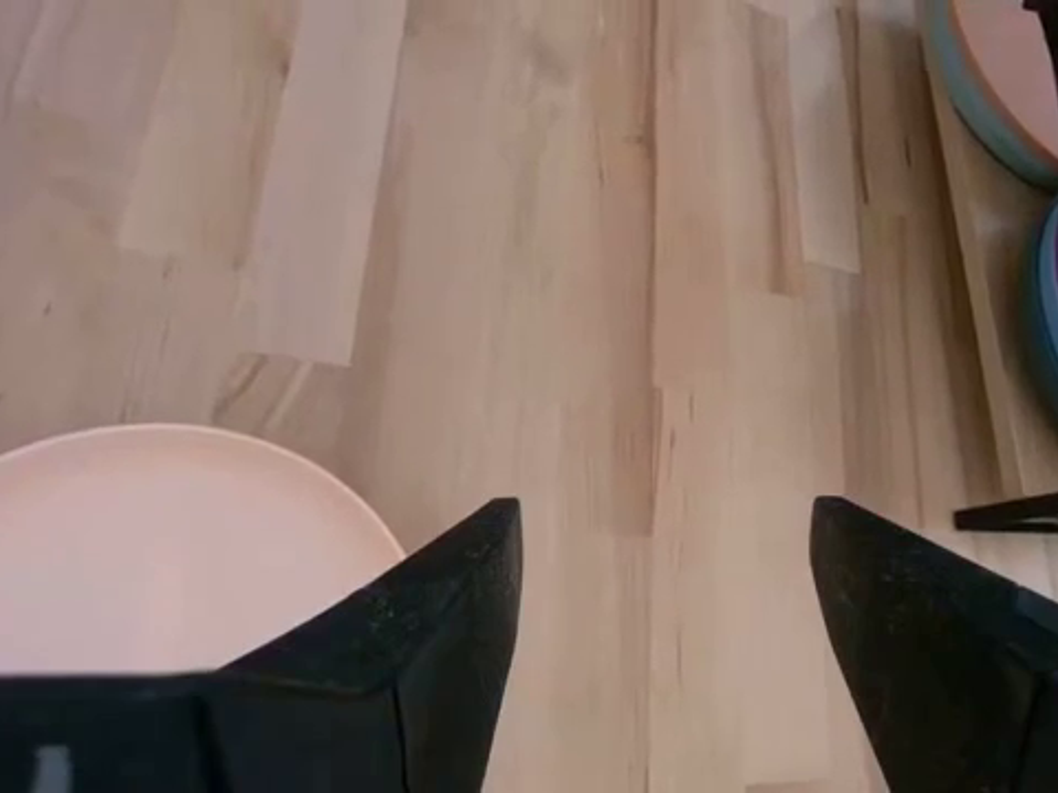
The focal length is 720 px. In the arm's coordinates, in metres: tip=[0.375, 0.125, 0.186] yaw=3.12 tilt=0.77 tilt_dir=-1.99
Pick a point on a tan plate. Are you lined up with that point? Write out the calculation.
Tan plate: pixel (1010, 80)
Where the gripper would land if lowered vertically: (459, 599)
Error right in the picture ≈ 0.287 m
Error up in the picture ≈ 0.296 m
Picture right, in the arm's axes = (cos(yaw), sin(yaw)) = (cos(3.12), sin(3.12)) = (-1.000, 0.022)
Picture up, in the arm's axes = (-sin(yaw), cos(yaw)) = (-0.022, -1.000)
Move = error right × picture right + error up × picture up = 0.287 × (-1.000, 0.022) + 0.296 × (-0.022, -1.000) = (-0.294, -0.290) m
Goal = tip + move = (0.375, 0.125) + (-0.294, -0.290) = (0.081, -0.165) m
Length of the move = √((-0.294)² + (-0.290)²) = 0.413 m
Lined up (within 0.02 m)? 0.413 ≥ 0.02, so no
